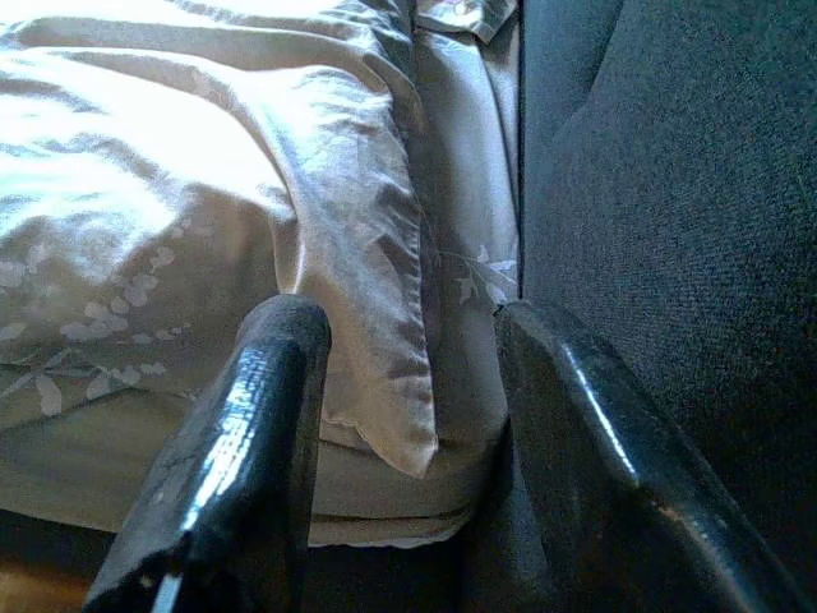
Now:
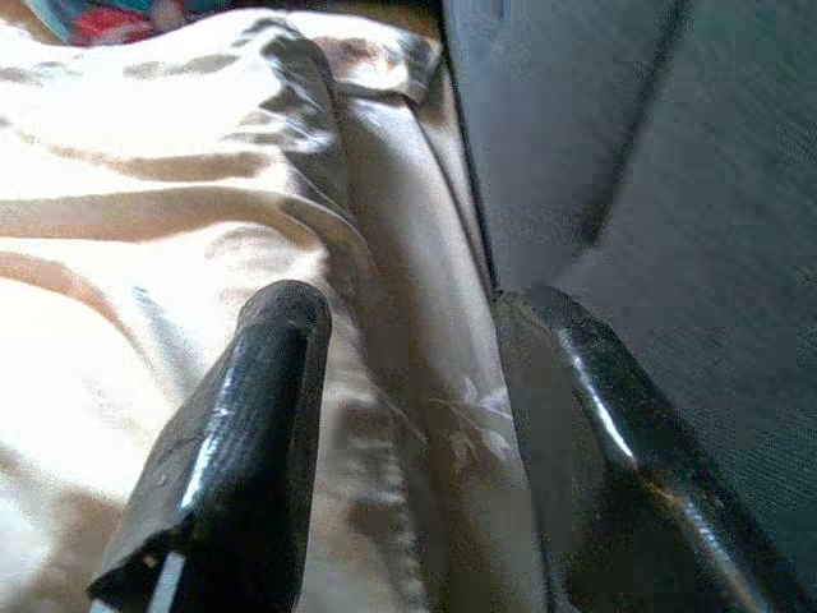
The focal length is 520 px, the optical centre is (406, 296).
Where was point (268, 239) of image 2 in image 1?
[350, 81]
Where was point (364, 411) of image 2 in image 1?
[403, 197]
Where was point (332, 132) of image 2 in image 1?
[409, 38]
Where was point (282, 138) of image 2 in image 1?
[372, 22]
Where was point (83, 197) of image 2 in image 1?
[214, 31]
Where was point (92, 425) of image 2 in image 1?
[212, 155]
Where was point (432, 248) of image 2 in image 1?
[473, 154]
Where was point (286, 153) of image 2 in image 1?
[374, 31]
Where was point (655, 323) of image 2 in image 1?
[617, 107]
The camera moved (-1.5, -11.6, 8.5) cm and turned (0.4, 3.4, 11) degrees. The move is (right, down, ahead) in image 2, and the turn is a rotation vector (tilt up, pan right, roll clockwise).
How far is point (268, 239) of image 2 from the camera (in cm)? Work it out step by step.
Match in image 1: (350, 81)
Lens distortion: small
Without the rotation = (350, 81) rotated by (-0.4, -3.4, -11) degrees = (279, 101)
Disparity in y = 101 - 239 = -138 px
Pixels from centre = 101 - 296 = -195 px
Depth = (focal length · move down - pixels from centre · move ahead) / disparity = (520 · (-11.6) - (-195) · 8.5) / (-138) = (-6032 - (-1657.5)) / (-138) = -4374.5 / (-138) = 31.7 cm
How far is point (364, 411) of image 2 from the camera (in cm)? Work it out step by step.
Match in image 1: (403, 197)
Lens distortion: small
Without the rotation = (403, 197) rotated by (-0.4, -3.4, -11) degrees = (354, 206)
Disparity in y = 206 - 411 = -205 px
Pixels from centre = 206 - 296 = -90 px
Depth = (focal length · move down - pixels from centre · move ahead) / disparity = (520 · (-11.6) - (-90) · 8.5) / (-205) = (-6032 - (-765)) / (-205) = -5267 / (-205) = 25.7 cm
